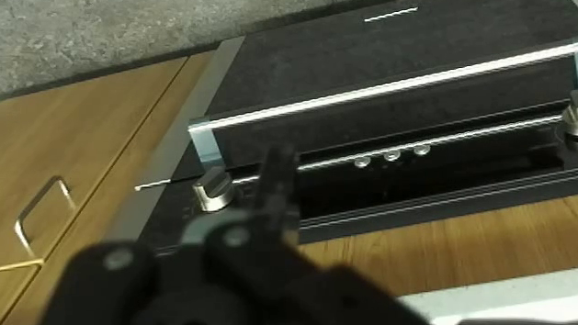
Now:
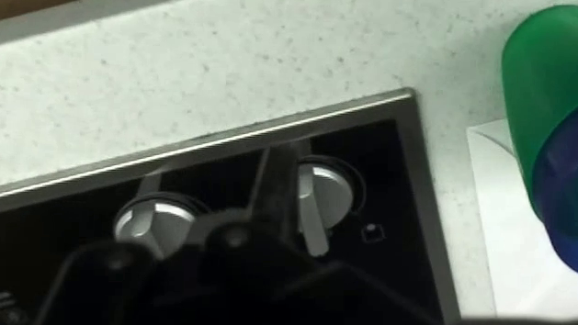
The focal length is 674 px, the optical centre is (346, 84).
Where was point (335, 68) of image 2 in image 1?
out of view
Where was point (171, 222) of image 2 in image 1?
out of view
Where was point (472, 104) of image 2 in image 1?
out of view
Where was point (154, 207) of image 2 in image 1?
out of view
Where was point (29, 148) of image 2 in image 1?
out of view
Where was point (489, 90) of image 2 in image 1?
out of view
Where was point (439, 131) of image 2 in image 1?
out of view
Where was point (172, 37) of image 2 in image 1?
out of view
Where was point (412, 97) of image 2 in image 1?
out of view
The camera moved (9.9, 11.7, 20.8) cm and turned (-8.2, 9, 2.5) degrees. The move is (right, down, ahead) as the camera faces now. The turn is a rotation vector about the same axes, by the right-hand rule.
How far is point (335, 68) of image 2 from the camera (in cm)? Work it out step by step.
In image 1: out of view, so can't triangulate
Depth ≈ 29.8 cm
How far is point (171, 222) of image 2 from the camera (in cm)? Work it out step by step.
In image 1: out of view, so can't triangulate
Depth ≈ 32.3 cm
